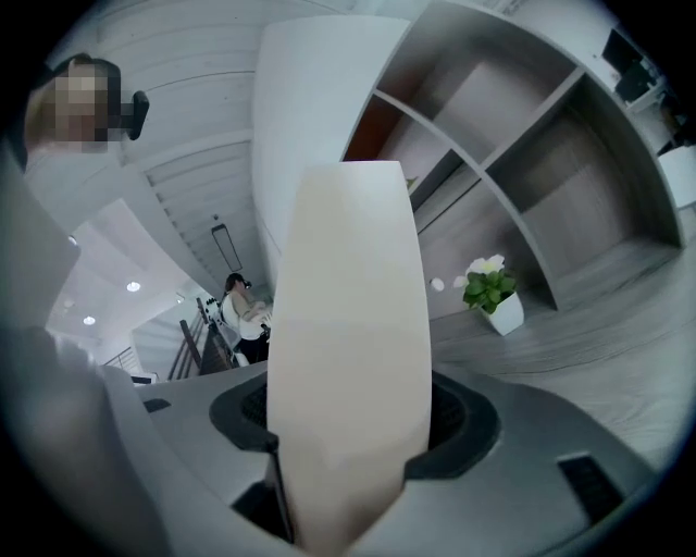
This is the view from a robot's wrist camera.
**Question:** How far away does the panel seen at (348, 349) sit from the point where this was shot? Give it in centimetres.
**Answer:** 7.0 cm

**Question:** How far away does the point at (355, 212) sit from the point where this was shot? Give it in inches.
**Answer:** 3.7 in

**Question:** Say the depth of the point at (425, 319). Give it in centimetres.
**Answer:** 7.2 cm

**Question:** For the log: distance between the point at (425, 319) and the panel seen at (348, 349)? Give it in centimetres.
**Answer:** 3.9 cm

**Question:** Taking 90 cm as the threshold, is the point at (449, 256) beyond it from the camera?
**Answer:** no

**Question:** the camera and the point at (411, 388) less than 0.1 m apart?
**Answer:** yes

